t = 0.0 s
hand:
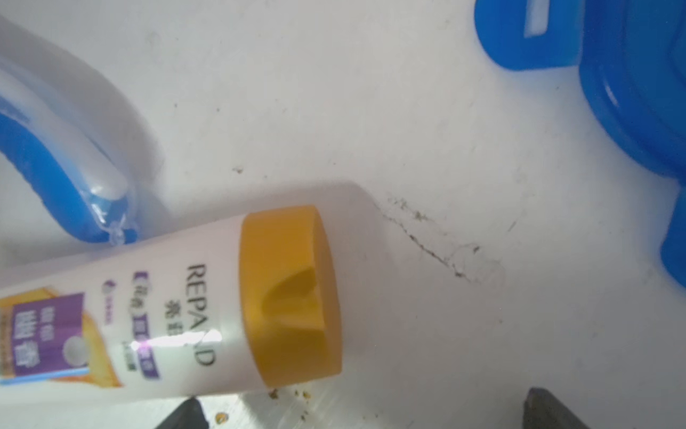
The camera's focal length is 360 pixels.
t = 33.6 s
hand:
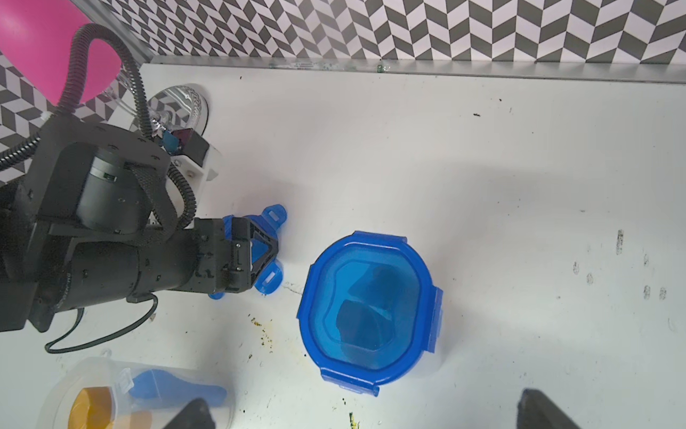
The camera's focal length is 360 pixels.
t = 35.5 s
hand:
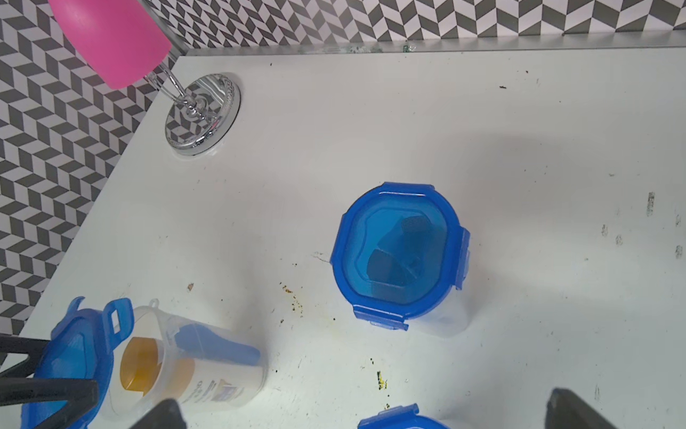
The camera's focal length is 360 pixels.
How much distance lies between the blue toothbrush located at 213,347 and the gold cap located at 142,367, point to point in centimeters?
6.1
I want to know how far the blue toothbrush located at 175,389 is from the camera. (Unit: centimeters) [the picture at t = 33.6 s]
31.4
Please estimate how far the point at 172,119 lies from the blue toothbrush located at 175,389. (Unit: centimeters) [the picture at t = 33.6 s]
39.8
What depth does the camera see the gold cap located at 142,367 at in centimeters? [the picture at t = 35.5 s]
31.1
